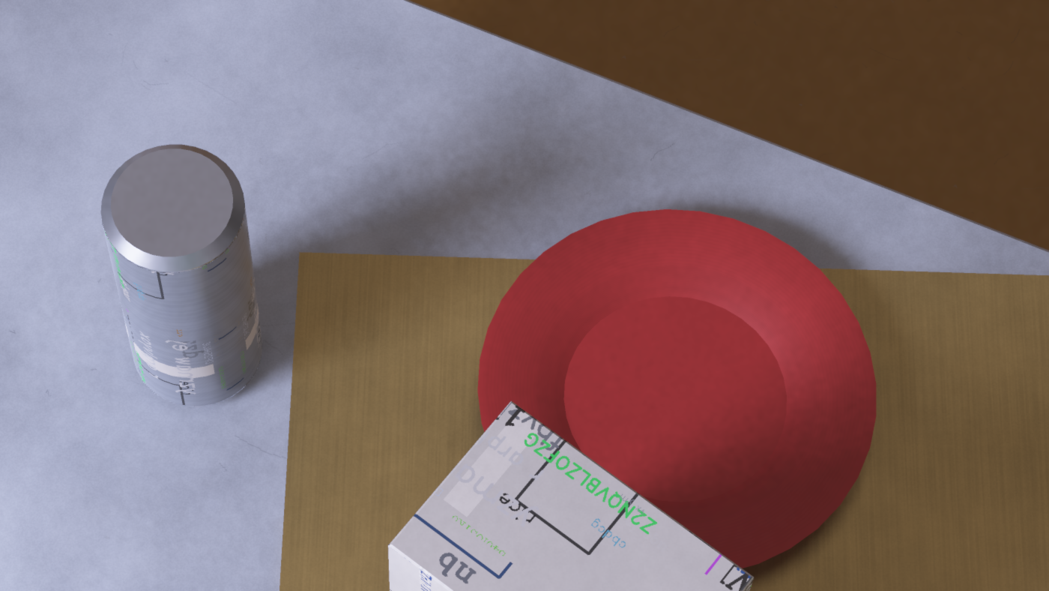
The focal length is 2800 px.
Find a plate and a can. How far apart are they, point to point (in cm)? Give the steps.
Plate: pixel (692, 373), depth ≈ 115.1 cm
Can: pixel (183, 273), depth ≈ 102.6 cm
Offset across the image ≈ 19.8 cm
Depth offset = 115.1 - 102.6 = 12.5 cm
Total distance = √(offset across the image² + depth offset²) = √(19.8² + 12.5²) = 23.4 cm
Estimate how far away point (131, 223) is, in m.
1.027
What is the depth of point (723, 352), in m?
1.155
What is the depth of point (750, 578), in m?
0.938
